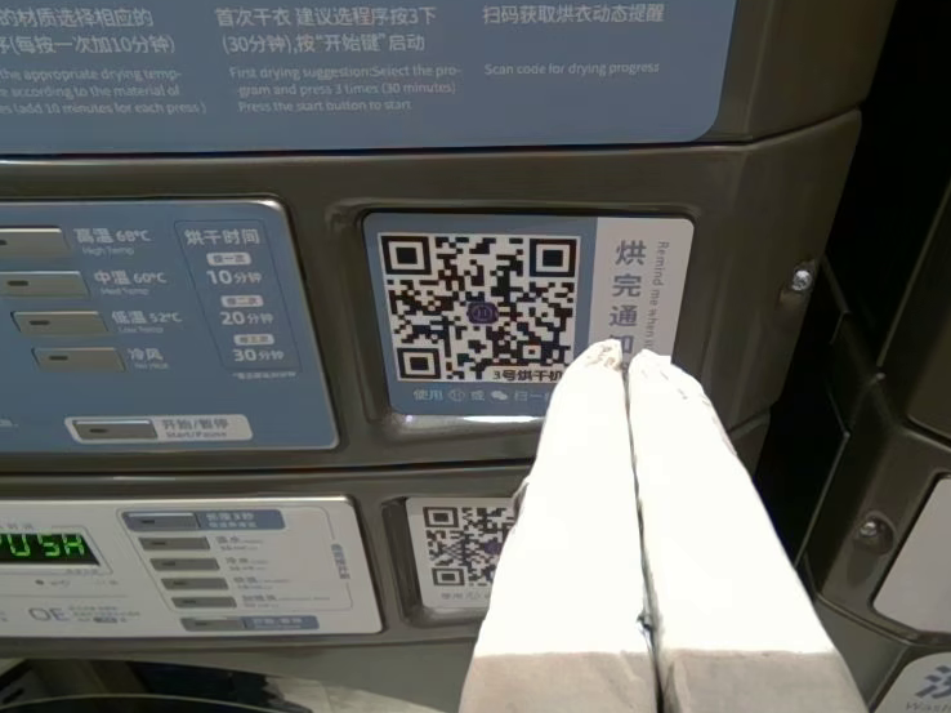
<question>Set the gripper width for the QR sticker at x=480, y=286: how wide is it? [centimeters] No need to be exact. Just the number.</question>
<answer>6</answer>
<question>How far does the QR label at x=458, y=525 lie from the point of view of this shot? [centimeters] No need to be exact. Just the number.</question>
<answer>36</answer>
